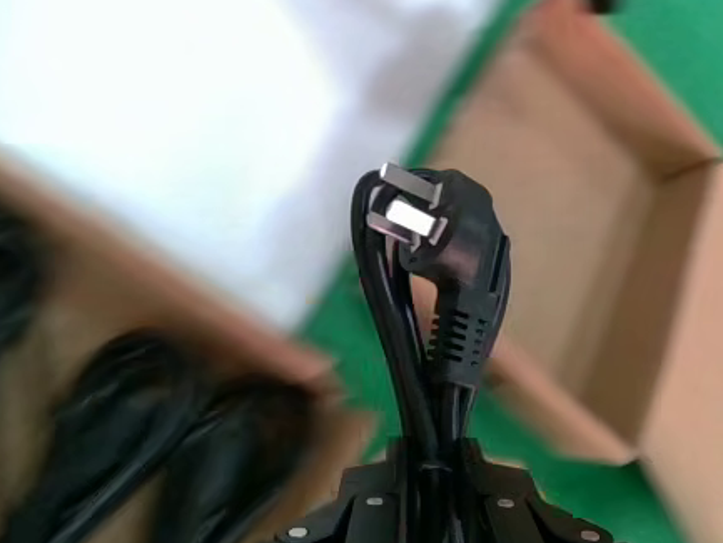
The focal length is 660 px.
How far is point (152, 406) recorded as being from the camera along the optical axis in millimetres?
283

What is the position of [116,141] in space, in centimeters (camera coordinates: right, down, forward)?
(-12.0, -6.4, 32.6)

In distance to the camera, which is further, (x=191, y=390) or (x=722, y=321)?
(x=722, y=321)

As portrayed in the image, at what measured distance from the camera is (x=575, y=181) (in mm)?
451

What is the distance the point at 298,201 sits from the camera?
0.36m

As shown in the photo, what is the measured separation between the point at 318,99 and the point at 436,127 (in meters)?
0.08

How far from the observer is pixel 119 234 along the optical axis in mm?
259

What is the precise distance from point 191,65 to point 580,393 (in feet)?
0.99

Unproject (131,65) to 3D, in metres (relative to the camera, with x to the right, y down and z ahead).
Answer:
(-0.117, -0.105, 0.337)

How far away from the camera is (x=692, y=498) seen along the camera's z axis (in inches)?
14.50

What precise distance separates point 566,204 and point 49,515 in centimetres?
34.5

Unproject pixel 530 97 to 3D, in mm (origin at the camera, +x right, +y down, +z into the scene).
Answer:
(119, -123, 448)

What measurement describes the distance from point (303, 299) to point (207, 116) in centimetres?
11.0

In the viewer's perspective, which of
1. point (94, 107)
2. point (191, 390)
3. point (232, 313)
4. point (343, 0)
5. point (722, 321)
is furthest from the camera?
point (722, 321)

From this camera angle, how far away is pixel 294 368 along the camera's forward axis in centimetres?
28.8

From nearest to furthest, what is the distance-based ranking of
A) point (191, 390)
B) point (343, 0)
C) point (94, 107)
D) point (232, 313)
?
point (232, 313), point (191, 390), point (94, 107), point (343, 0)

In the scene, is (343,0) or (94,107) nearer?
(94,107)

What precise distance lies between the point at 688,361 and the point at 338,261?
0.743 ft

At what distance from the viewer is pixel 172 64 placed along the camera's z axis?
34.8 centimetres

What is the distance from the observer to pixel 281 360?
0.29m

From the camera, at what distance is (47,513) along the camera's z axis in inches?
10.46

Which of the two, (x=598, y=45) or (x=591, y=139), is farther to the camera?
(x=591, y=139)

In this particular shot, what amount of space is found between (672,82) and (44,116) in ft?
1.58
